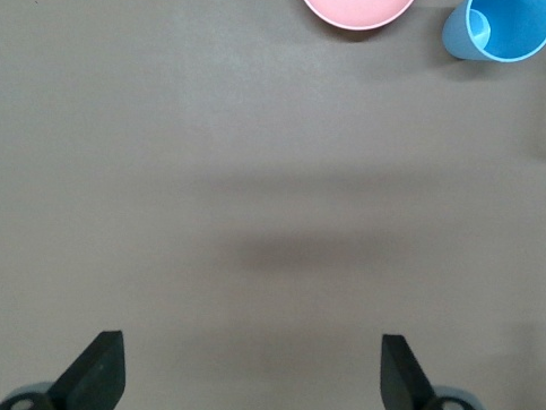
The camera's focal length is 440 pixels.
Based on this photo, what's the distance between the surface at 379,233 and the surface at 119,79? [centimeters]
35.9cm.
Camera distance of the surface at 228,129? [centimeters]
51.4cm.
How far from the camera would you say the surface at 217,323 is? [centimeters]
56.9cm.
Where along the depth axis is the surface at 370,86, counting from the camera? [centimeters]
49.7cm.
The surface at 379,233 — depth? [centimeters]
53.5cm.
